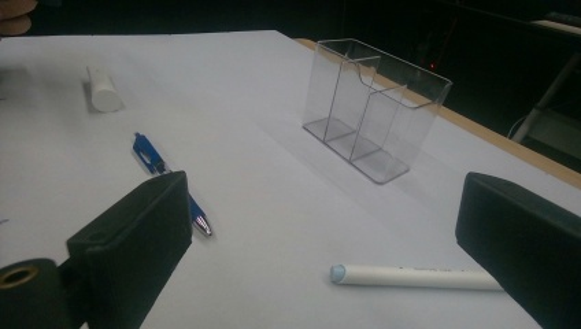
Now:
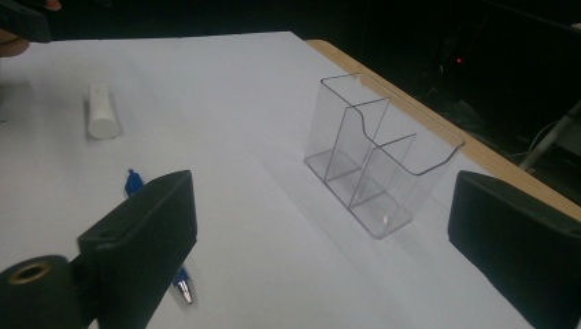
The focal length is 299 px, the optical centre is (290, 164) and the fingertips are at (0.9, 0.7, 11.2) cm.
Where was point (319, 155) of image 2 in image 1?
[317, 122]
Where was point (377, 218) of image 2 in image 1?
[377, 168]
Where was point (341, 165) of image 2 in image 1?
[338, 129]
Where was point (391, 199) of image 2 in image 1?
[387, 154]
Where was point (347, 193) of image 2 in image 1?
[346, 150]
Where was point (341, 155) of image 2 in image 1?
[337, 122]
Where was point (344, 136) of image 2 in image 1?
[340, 92]
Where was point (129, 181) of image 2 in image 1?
[136, 142]
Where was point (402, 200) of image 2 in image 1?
[398, 155]
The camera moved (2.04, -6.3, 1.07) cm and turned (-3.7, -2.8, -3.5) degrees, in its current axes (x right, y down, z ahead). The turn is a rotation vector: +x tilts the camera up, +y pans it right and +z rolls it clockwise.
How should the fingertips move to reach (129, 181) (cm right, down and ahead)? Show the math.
Match in image 1: (136, 142)
Lens distortion: small
Without the rotation = (136, 142) rotated by (3.7, 2.8, 3.5) degrees = (155, 114)
Parallax in y = 114 - 181 = -67 px
Pixels from centre = 114 - 164 = -50 px
Depth = (focal length · move down - pixels from centre · move ahead) / parallax = (299 · (-6.3) - (-50) · 1.07) / (-67) = (-1883.7 - (-53.5)) / (-67) = -1830.2 / (-67) = 27.3 cm
Right of the camera = (x - centre x) · depth / focal length = (129 - 290) · 27.3 / 299 = -14.7 cm
Down from the camera = (y - centre y) · depth / focal length = (181 - 164) · 27.3 / 299 = 1.6 cm
From the fingertips = (right, down, depth) - fingertips = (-14.7, 1.6, 27.3) - (0.9, 0.7, 11.2) = (-15.6, 0.9, 16.1) cm
Between the fingers? no
